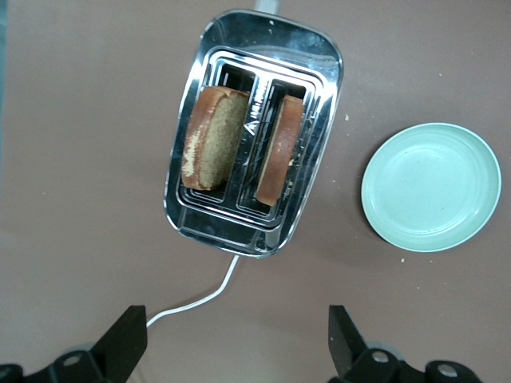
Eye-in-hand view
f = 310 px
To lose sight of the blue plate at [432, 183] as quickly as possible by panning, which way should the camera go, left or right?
Left.
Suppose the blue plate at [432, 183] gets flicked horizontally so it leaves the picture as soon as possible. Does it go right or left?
Right.
